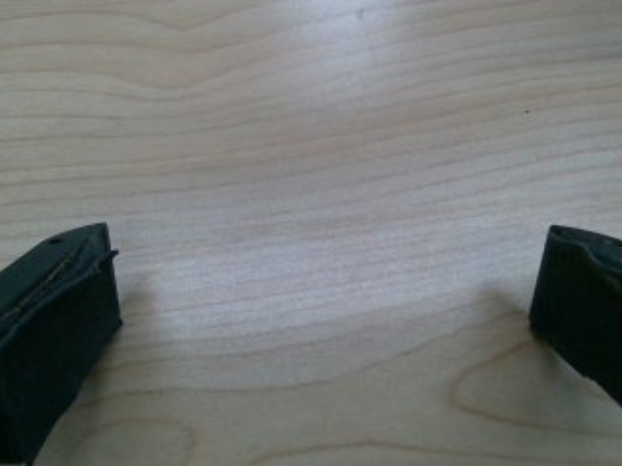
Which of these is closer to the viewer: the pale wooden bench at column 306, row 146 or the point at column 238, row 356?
the point at column 238, row 356
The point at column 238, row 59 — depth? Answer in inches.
roughly 5.1 in
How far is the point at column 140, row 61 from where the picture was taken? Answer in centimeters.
roughly 12.6 cm
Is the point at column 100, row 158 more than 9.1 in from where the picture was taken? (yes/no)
no
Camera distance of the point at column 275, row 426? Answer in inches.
roughly 3.5 in
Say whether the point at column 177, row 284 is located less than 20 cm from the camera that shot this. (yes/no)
yes
